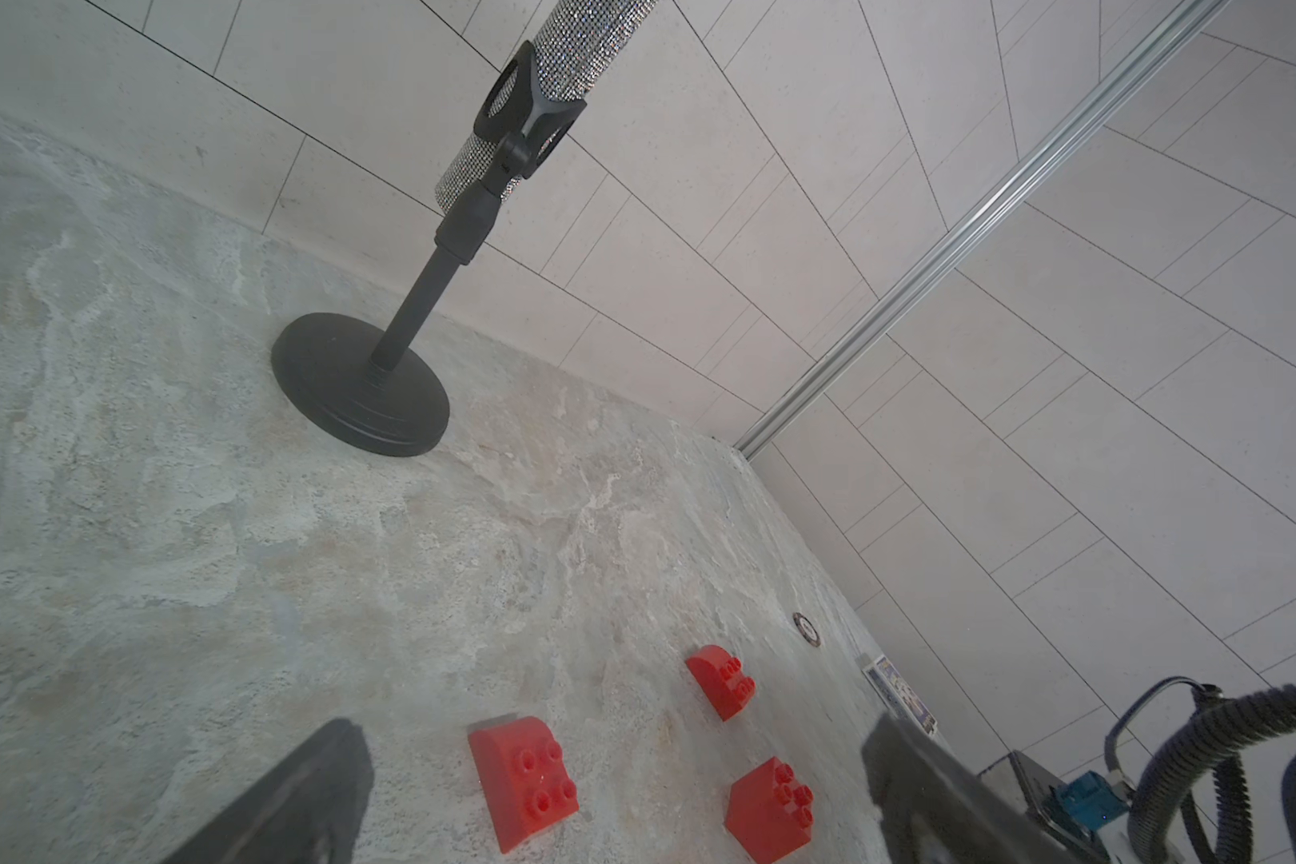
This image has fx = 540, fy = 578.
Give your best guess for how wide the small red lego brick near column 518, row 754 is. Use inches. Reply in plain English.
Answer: The real width of the small red lego brick near column 518, row 754 is roughly 1.3 inches.
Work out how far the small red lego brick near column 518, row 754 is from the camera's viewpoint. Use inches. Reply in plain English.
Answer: Seen from the camera, the small red lego brick near column 518, row 754 lies at a depth of 8.8 inches.
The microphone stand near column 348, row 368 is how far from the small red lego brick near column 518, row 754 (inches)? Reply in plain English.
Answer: Measured in 3D, the distance from the small red lego brick near column 518, row 754 to the microphone stand near column 348, row 368 is 8.8 inches.
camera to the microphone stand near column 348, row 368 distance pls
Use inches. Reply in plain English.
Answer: The microphone stand near column 348, row 368 lies at roughly 12.6 inches from the camera.
